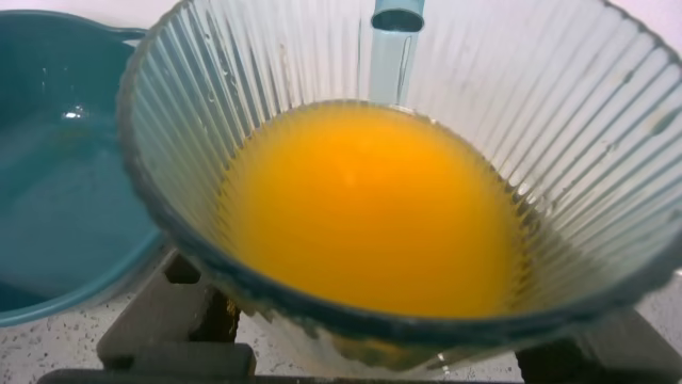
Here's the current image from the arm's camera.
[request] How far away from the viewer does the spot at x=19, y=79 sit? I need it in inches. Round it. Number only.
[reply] 10
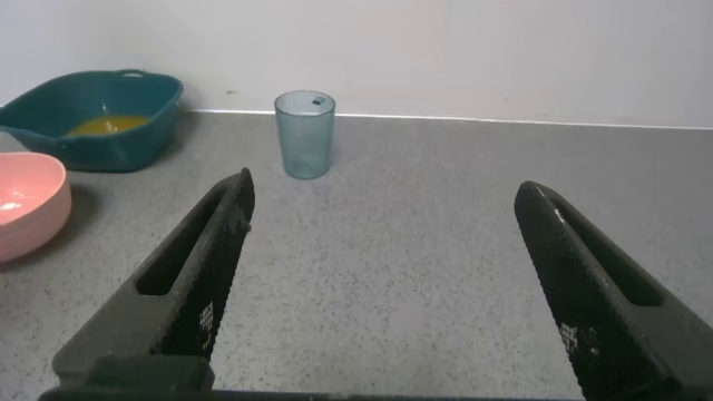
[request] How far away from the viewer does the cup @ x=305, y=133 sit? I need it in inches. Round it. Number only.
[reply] 19
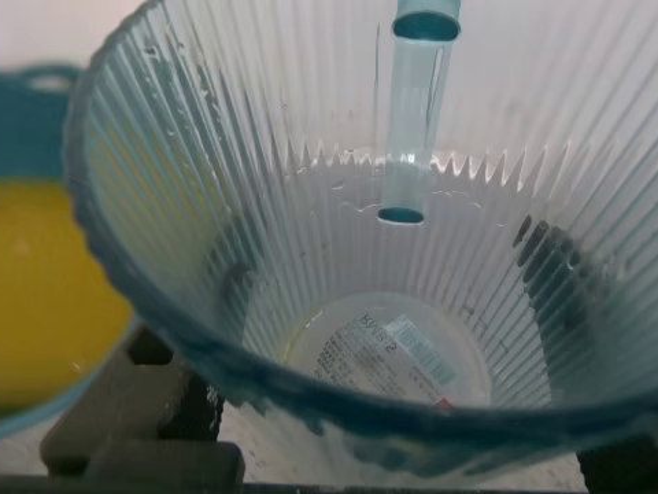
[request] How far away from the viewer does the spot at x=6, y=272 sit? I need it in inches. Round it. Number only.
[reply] 12
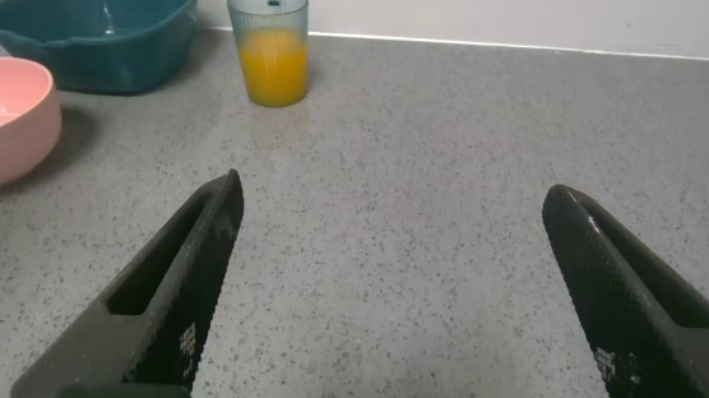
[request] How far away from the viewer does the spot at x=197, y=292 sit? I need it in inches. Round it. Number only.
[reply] 4
